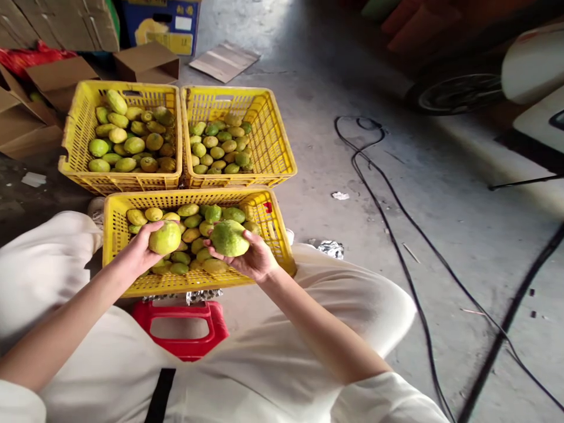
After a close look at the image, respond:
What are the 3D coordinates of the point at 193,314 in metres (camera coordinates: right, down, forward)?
(-0.245, 0.419, 0.501)

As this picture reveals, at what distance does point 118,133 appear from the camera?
0.482 metres

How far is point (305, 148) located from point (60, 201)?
1.200 meters

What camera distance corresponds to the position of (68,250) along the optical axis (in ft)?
0.688

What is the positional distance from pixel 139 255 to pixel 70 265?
0.144m

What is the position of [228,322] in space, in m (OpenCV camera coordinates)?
(-0.170, 0.516, 0.630)

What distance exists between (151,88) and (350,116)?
1.139m

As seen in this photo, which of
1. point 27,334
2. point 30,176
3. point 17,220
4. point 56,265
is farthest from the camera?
point 30,176

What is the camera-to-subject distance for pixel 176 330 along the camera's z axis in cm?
54.1

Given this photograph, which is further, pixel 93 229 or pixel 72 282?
pixel 93 229

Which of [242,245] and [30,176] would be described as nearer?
[242,245]

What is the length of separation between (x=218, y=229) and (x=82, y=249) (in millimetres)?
320

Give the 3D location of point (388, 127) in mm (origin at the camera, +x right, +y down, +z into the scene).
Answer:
(534, -636, 1435)

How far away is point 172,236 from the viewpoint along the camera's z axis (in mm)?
239

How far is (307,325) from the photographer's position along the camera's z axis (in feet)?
1.007

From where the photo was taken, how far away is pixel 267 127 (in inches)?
29.77

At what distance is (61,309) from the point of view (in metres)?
0.142

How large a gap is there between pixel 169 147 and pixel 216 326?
79.3 centimetres

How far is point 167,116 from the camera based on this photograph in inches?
21.73

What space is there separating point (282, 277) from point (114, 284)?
256 mm

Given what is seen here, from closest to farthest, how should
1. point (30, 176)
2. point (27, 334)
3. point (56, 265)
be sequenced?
1. point (27, 334)
2. point (56, 265)
3. point (30, 176)

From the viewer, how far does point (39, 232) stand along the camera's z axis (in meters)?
0.189

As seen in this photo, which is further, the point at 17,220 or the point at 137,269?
the point at 17,220
